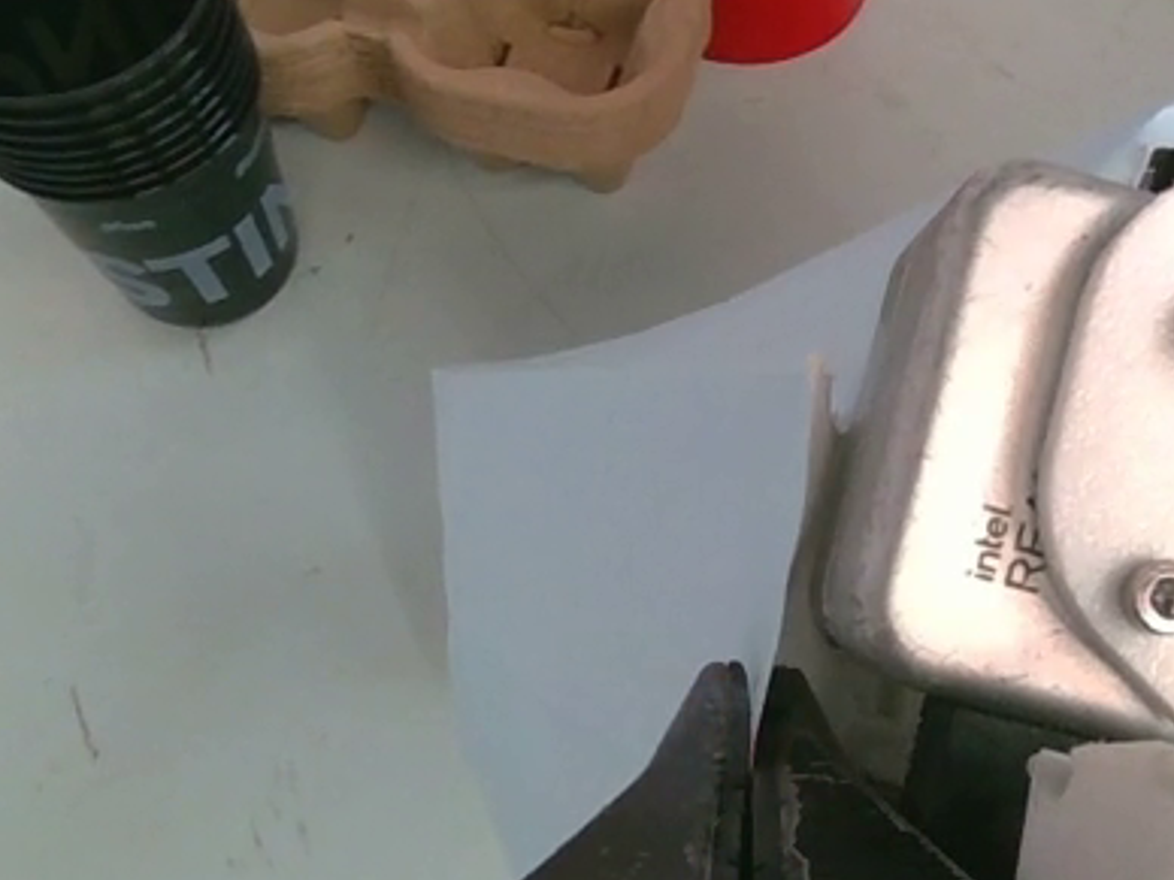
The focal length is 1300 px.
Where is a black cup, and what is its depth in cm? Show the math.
Position in the image: (62, 4)
Edges: (10, 182), (235, 9)
Size in pixels = sqrt((235 - 10)^2 + (182 - 9)^2) = 284 px
Physical size ≈ 8.2 cm
Distance = focal length * physical size / size in pixels = 1300 * 8.2 / 284 = 37.5 cm
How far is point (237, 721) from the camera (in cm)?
41.2
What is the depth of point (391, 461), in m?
0.453
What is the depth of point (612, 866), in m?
0.088
